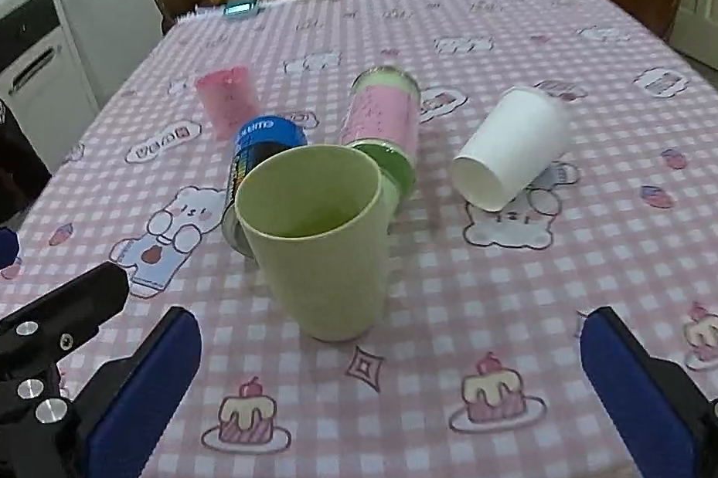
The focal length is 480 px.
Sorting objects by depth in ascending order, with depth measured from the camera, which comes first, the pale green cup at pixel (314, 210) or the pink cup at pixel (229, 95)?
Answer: the pale green cup
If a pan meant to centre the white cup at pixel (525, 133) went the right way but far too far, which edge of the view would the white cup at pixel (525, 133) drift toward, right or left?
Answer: left
